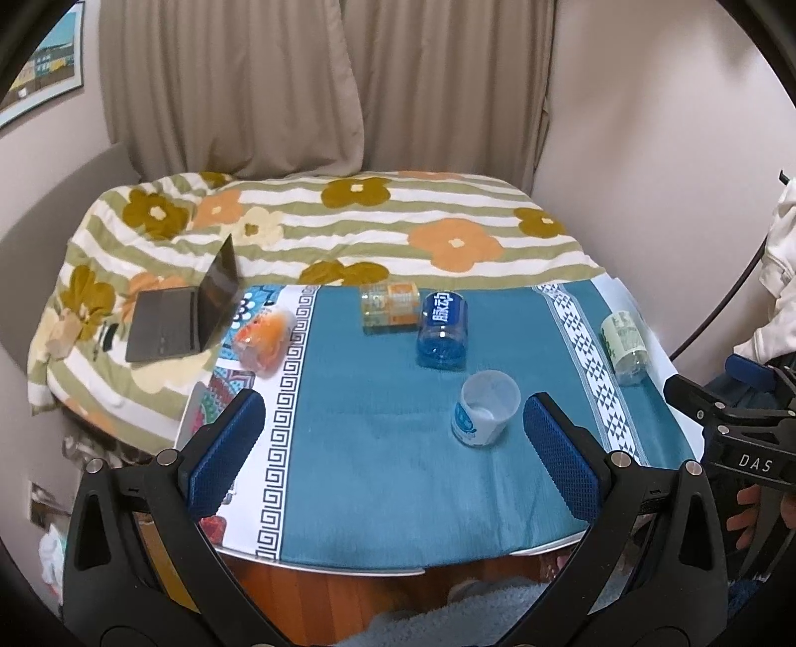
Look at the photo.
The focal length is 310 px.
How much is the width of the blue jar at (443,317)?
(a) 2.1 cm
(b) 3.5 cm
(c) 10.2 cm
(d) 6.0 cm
(d)
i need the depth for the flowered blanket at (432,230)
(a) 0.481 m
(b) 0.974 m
(b)
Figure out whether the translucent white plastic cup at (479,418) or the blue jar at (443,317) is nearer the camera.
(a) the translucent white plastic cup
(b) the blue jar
(a)
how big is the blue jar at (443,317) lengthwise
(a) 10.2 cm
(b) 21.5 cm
(a)
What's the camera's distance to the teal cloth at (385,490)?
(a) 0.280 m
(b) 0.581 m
(a)
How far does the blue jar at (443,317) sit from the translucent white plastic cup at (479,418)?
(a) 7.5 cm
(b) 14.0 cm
(b)
